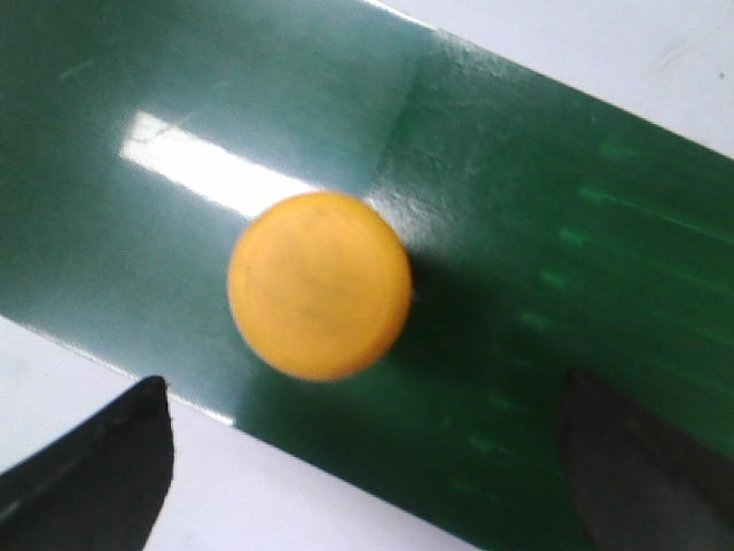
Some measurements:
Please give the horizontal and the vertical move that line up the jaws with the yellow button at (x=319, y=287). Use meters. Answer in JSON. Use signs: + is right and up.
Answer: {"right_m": -0.012, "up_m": 0.024}
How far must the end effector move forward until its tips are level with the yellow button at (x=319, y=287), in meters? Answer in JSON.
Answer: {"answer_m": 0.011}
